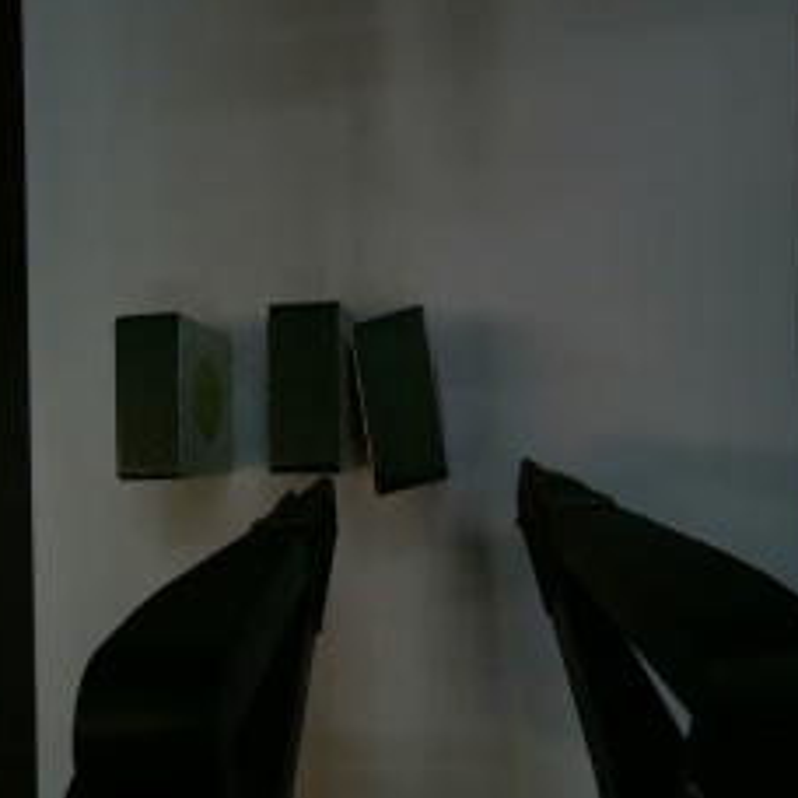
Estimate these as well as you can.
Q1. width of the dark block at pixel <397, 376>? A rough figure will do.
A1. 19 millimetres

